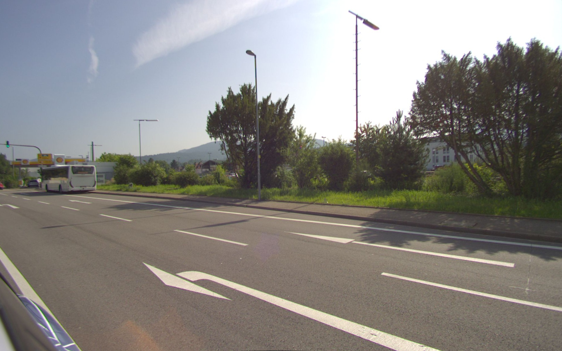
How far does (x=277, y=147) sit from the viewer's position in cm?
1938

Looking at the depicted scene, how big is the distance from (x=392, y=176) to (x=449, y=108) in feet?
15.3

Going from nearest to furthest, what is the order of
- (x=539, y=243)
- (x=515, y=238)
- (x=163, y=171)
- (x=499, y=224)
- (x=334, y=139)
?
(x=539, y=243) < (x=515, y=238) < (x=499, y=224) < (x=334, y=139) < (x=163, y=171)

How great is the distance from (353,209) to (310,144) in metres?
8.35

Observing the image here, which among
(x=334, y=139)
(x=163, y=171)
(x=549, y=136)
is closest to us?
(x=549, y=136)

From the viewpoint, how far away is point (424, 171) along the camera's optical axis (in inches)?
620

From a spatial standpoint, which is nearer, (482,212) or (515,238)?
(515,238)

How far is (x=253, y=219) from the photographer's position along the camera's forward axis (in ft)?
35.2

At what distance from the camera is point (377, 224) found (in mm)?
8814

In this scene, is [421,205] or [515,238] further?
[421,205]

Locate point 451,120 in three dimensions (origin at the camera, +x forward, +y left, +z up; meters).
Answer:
(11.63, -6.98, 2.11)

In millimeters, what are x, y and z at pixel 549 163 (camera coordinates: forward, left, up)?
(12079, -11277, 465)

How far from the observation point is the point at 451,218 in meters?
8.79

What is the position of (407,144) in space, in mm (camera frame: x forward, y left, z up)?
(15543, -6980, 1530)

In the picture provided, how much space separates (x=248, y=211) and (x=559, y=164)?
13.0 meters

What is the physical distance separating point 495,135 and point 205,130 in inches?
739

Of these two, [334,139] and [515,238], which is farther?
[334,139]

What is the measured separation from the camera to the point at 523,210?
859 centimetres

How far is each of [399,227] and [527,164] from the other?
629 cm

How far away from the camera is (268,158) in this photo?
20642 millimetres

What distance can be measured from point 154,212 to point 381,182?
470 inches

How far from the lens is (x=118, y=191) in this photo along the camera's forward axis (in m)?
31.3

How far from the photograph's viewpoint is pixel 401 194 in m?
13.1
